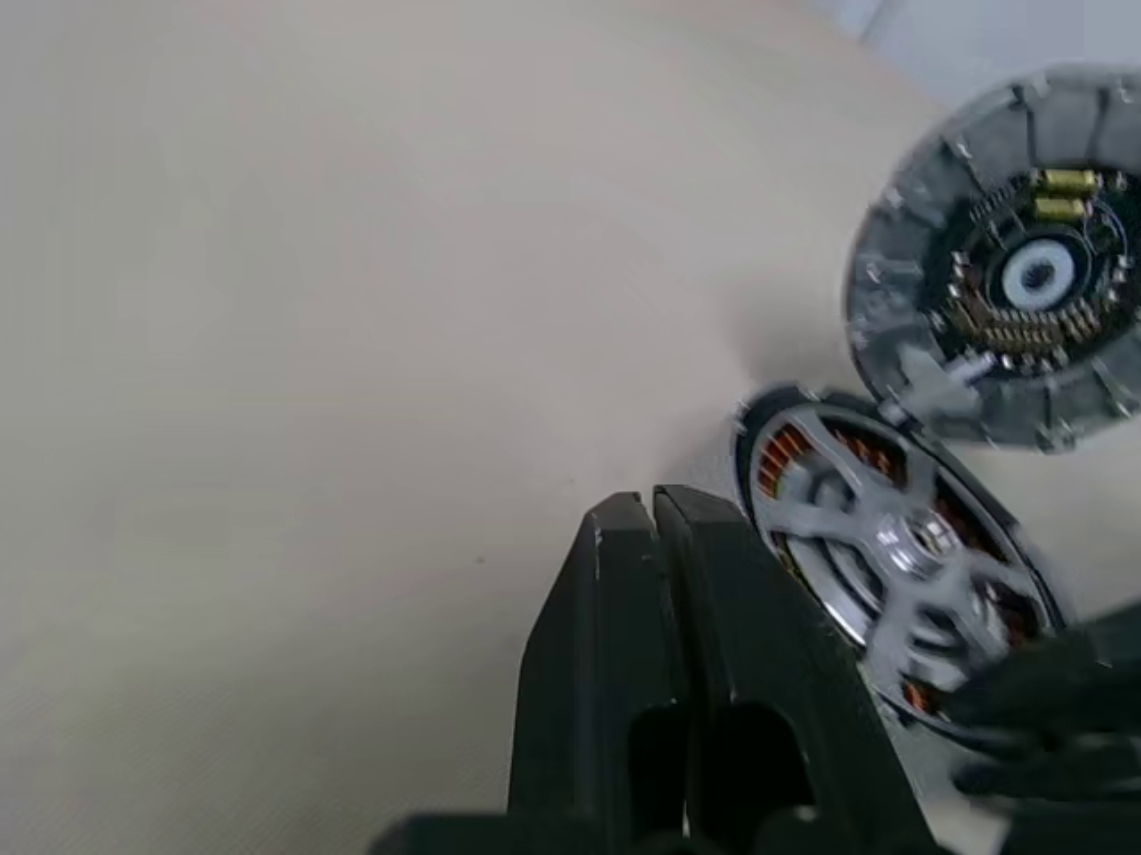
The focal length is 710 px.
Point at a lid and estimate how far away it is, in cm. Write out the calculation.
Pixel: (992, 275)
Edges: (993, 91), (993, 442)
Apparent span = 442 - 91 = 351 px
Actual span ≈ 8.3 cm
Depth = focal length × actual span / apparent span = 710 × 8.3 / 351 = 16.8 cm
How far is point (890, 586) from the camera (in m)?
0.149
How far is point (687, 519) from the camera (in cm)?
8.2
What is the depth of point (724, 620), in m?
0.067
